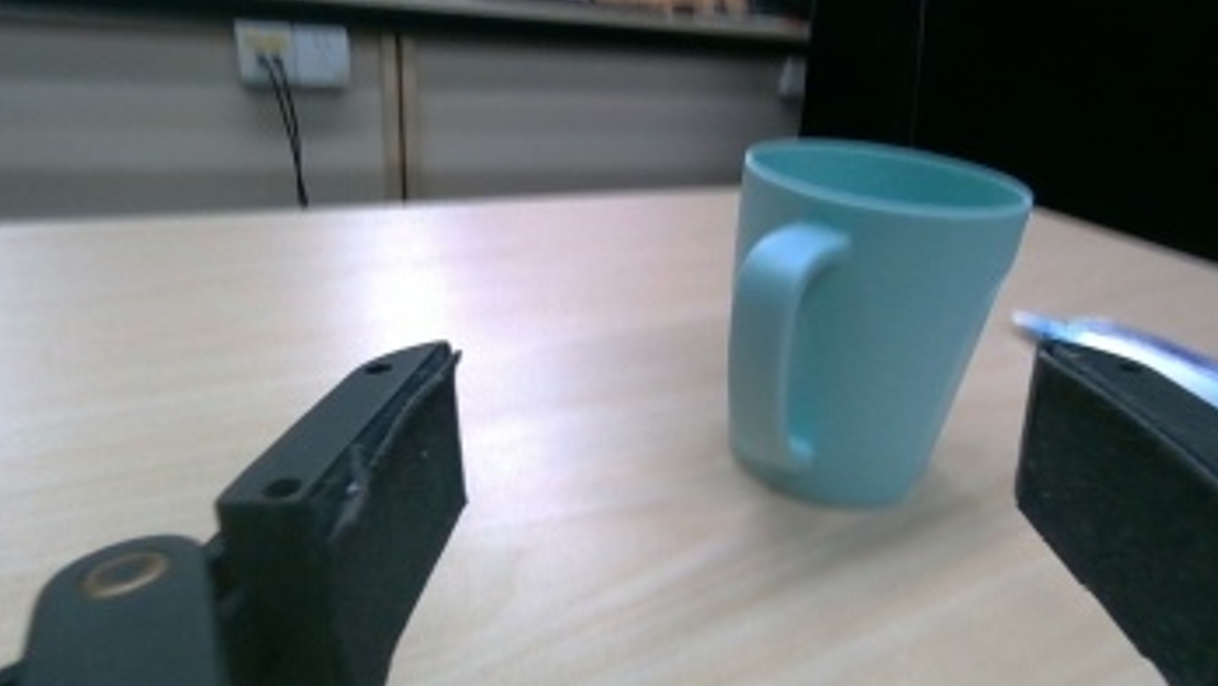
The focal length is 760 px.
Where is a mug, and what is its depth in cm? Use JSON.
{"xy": [880, 225], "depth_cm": 19.6}
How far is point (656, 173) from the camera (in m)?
1.73
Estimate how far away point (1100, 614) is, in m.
0.21
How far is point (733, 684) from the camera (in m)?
0.18
